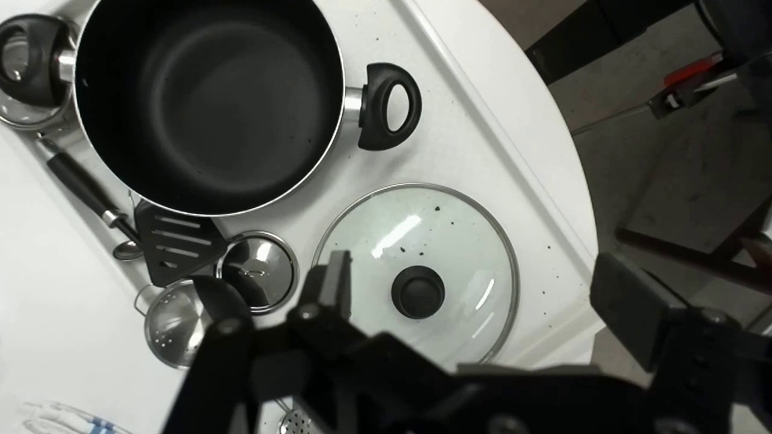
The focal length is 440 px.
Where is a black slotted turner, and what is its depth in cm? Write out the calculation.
Position in the image: (183, 242)
Edge pixels: (142, 246), (216, 226)
Span in the image = √((216 − 142)² + (246 − 226)²) = 77 px
Physical span ≈ 8.4 cm
Depth = focal length × physical span ÷ span in the image = 440 × 8.4 ÷ 77 = 48.0 cm
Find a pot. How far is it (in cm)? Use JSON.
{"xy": [215, 101], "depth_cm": 51.5}
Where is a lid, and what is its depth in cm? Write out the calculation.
Position in the image: (424, 240)
Edge pixels: (330, 226), (516, 308)
Span in the image = √((516 − 330)² + (308 − 226)²) = 203 px
Physical span ≈ 24.8 cm
Depth = focal length × physical span ÷ span in the image = 440 × 24.8 ÷ 203 = 53.8 cm
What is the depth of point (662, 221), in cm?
141.0
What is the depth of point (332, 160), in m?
0.529
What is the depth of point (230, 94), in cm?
51.4
